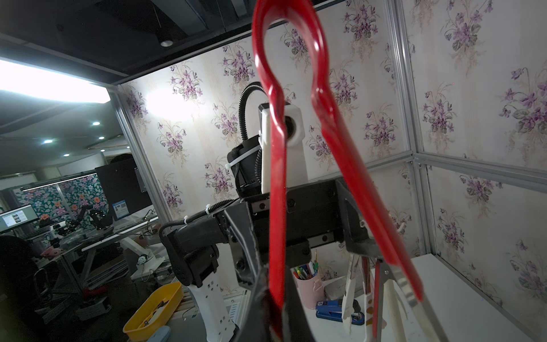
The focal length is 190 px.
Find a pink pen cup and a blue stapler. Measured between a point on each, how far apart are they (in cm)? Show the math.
Pink pen cup: pixel (310, 287), depth ≈ 67.2 cm
Blue stapler: pixel (327, 308), depth ≈ 64.4 cm
Offset in the image plane ≈ 7.0 cm
Depth offset = 67.2 − 64.4 = 2.8 cm
Straight-line distance = √(offset in the image plane² + depth offset²) = √(7.0² + 2.8²) = 7.5 cm
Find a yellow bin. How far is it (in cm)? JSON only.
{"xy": [171, 296], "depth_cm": 93.2}
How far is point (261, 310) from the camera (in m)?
0.069
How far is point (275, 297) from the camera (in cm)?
7.6
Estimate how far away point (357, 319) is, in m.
0.602
